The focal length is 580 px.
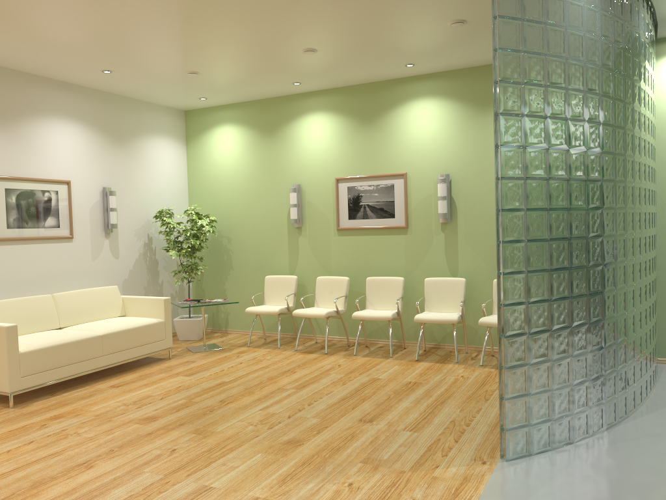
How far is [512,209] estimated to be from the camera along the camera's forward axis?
3.64m

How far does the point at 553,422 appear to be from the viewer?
3838 millimetres

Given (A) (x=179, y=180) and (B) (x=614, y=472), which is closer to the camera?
(B) (x=614, y=472)

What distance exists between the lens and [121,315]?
7.09 meters

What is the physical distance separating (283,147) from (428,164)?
211cm

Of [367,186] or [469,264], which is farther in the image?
[367,186]

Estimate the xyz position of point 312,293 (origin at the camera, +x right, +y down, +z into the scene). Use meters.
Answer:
(-0.28, 0.60, 7.89)

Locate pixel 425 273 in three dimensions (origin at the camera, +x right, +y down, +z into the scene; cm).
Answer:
(115, 29, 715)

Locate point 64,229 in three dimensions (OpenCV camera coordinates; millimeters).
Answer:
(-3186, -243, 6850)

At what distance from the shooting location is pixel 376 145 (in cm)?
736

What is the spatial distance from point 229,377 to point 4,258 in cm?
274

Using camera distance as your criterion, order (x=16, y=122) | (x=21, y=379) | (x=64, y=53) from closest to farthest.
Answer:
1. (x=21, y=379)
2. (x=64, y=53)
3. (x=16, y=122)

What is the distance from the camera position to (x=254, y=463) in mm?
3777

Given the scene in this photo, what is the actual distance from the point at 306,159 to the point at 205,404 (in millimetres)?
3854

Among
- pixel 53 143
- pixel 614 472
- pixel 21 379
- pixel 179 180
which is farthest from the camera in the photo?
pixel 179 180

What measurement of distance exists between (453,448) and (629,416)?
61.4 inches

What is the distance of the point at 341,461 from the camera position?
377cm

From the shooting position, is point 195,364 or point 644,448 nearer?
point 644,448

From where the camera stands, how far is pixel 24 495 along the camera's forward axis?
3.41 meters

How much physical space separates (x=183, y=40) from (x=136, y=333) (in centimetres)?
317

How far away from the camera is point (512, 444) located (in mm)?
3703

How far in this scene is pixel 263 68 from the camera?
21.5 feet

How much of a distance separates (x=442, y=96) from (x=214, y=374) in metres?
4.16
